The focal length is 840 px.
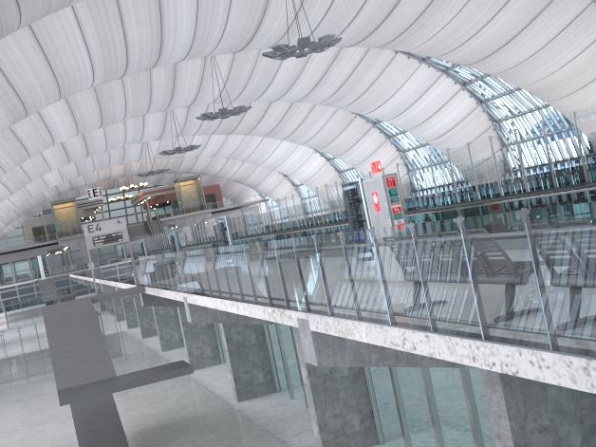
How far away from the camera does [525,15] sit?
49649mm

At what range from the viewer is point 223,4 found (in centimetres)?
4379

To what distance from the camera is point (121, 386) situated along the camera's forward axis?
22334 mm

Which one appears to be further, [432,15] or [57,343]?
[432,15]

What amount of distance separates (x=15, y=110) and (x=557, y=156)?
34.5 m

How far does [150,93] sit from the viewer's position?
6227 cm

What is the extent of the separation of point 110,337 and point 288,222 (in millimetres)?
20566

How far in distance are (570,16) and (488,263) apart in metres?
47.0

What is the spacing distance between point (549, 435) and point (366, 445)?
10.3 metres

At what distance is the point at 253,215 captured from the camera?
124 ft

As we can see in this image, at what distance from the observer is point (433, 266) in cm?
776

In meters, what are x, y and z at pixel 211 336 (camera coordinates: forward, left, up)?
(41.66, 4.31, -5.59)

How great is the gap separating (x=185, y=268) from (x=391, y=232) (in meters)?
12.7

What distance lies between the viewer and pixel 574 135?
1542 centimetres

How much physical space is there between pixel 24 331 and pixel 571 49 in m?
36.8

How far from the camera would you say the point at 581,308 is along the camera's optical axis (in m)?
5.77

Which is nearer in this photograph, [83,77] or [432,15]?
[83,77]

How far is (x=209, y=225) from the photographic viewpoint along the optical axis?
156 ft

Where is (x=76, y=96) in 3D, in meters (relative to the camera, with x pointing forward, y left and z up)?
(58.59, 15.57, 8.93)

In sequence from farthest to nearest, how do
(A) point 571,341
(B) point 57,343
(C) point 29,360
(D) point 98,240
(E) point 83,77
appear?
1. (C) point 29,360
2. (E) point 83,77
3. (D) point 98,240
4. (B) point 57,343
5. (A) point 571,341

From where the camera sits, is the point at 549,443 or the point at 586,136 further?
the point at 586,136

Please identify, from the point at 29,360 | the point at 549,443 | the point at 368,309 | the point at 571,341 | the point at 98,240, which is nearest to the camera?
the point at 571,341

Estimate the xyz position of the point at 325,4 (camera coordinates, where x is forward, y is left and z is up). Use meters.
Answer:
(46.51, -1.55, 12.15)
